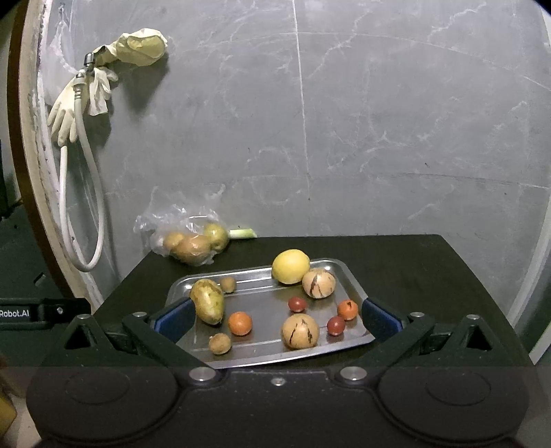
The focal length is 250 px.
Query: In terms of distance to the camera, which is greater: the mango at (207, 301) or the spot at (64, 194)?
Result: The spot at (64, 194), by depth.
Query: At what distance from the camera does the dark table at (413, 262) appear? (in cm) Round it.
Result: It's about 42 centimeters away.
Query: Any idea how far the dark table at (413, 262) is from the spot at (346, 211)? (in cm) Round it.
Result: Around 17 centimeters, point to point.
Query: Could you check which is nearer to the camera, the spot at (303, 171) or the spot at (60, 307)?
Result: The spot at (60, 307) is closer.
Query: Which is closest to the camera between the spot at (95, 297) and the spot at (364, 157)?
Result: That would be the spot at (364, 157).
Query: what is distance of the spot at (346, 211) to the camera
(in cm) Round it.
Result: It's 51 centimeters away.
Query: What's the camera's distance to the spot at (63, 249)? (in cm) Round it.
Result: It's roughly 51 centimeters from the lens.
